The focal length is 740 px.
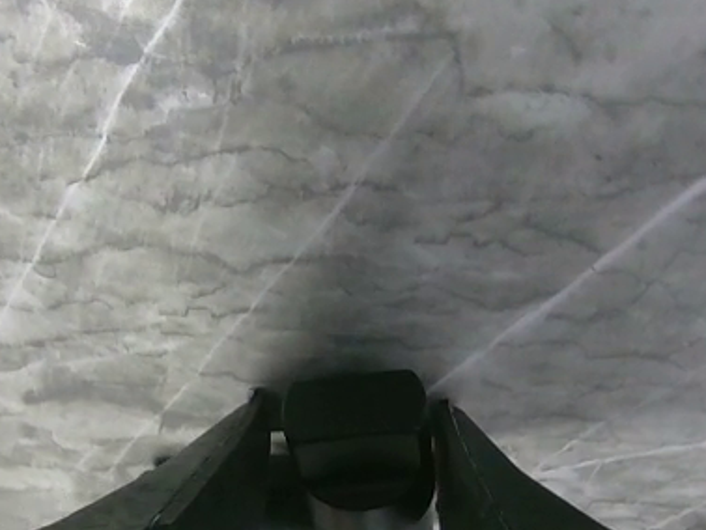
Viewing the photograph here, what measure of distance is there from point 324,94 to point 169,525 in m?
0.06

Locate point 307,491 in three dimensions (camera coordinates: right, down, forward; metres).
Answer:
(-0.008, 0.041, 0.131)

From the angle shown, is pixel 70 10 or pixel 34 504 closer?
pixel 70 10

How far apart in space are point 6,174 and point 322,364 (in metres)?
0.06

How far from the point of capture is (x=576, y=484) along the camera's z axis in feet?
0.53

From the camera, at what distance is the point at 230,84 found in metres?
0.10

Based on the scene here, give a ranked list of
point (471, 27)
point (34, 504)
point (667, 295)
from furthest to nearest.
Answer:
point (34, 504)
point (667, 295)
point (471, 27)

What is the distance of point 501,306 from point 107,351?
74 mm

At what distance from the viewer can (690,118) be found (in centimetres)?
10.3

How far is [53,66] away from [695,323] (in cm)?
11.0

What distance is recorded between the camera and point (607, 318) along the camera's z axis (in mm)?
127

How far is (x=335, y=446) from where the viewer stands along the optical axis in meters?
0.12

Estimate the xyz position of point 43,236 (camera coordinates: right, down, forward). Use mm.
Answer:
(-50, -5, 121)

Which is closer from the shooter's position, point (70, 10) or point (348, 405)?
point (70, 10)

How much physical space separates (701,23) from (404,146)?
0.136 ft

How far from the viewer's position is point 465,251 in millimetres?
119

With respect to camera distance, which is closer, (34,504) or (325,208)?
(325,208)

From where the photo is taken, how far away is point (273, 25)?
0.320 feet

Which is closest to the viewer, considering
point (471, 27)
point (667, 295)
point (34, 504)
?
point (471, 27)

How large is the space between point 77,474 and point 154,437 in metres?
0.03

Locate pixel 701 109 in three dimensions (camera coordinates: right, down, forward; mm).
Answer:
(48, -21, 102)

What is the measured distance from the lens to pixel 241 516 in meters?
0.12

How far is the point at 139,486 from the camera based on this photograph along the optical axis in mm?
98
